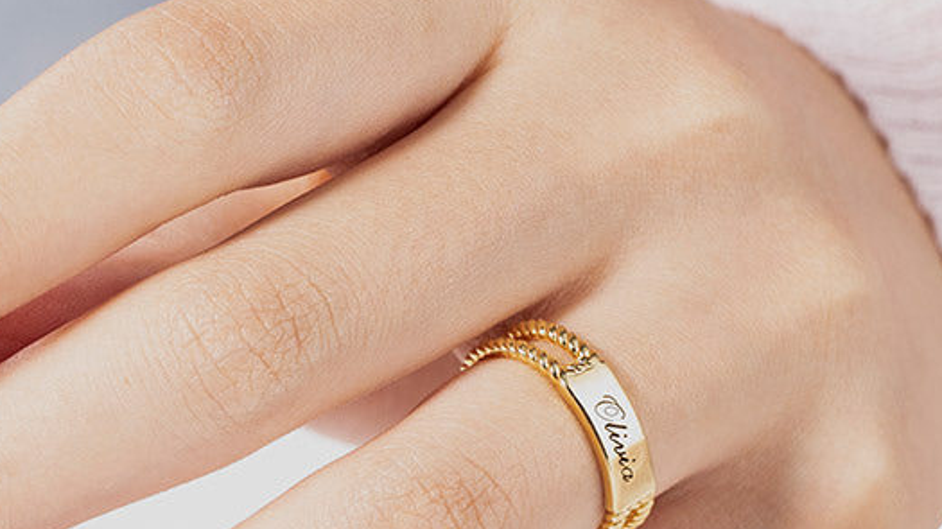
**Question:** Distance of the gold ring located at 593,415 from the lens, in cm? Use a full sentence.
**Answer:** The z-distance from the camera to the gold ring located at 593,415 is 26.5 centimeters.

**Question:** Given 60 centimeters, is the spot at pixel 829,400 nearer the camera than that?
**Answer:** yes

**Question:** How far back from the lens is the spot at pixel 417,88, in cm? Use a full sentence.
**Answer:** The z-distance from the camera to the spot at pixel 417,88 is 27.3 centimeters.

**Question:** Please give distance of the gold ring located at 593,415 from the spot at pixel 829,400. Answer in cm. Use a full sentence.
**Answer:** A string stretched from the gold ring located at 593,415 to the spot at pixel 829,400 would measure 3.4 centimeters.

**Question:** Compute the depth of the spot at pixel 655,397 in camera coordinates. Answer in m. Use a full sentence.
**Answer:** The camera is separated from the spot at pixel 655,397 by 0.269 meters.

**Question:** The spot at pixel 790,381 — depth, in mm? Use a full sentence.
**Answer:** The camera sees the spot at pixel 790,381 at a depth of 284 millimeters.

